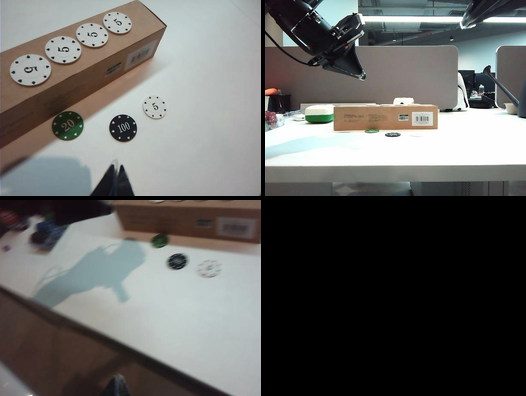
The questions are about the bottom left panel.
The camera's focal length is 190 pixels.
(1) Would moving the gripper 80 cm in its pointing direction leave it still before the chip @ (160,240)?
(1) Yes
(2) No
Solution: 2
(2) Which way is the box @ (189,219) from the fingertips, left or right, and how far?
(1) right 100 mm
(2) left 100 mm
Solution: 1
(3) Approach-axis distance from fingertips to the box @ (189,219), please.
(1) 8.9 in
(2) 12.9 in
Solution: 2
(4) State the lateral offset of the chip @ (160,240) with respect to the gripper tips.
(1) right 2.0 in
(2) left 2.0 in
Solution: 1
